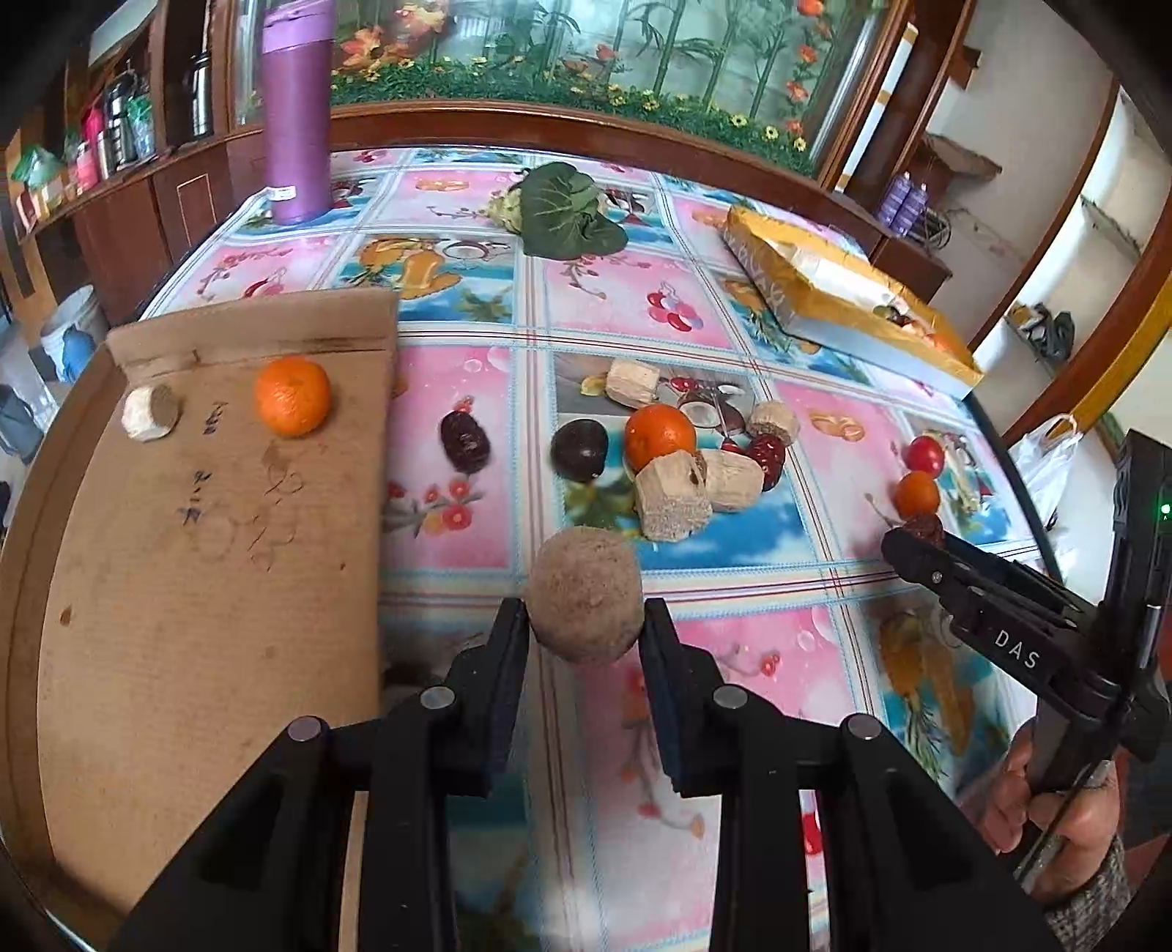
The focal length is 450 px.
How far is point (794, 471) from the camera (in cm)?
23.3
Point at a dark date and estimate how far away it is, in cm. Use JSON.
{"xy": [466, 440], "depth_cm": 17.8}
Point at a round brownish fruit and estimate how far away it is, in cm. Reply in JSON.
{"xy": [584, 595], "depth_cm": 10.3}
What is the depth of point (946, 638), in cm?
19.3
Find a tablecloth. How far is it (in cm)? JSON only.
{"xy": [469, 322], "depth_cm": 24.1}
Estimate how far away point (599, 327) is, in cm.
26.3
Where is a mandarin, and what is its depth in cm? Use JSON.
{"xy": [292, 395], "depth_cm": 15.6}
